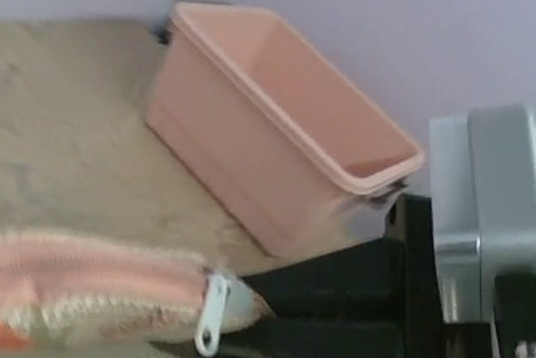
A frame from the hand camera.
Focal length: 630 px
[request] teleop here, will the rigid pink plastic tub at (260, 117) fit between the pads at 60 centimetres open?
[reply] yes
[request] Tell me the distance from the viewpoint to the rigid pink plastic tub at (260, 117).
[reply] It's 63 centimetres away.
